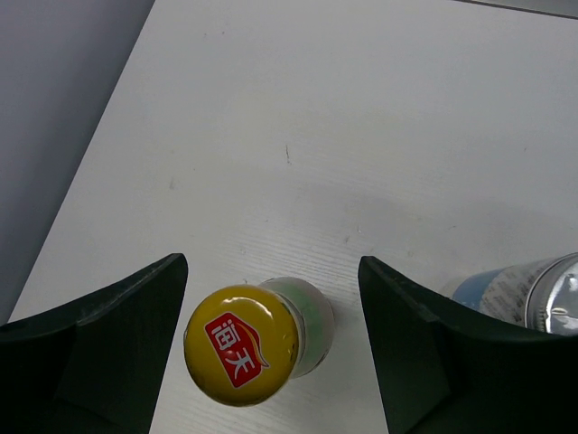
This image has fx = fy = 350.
Input: The table at (299, 108) — depth in millimeters? No need to be exact. Number only.
Output: 321
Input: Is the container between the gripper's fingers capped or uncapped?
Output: It is capped.
Input: Judging from the image, how far is the spot at (532, 294) from the yellow cap at (242, 344) in millimeters? No need to be exact. Number only.
Output: 115
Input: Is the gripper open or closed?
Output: The gripper is open.
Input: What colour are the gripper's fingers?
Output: The gripper's fingers are black.
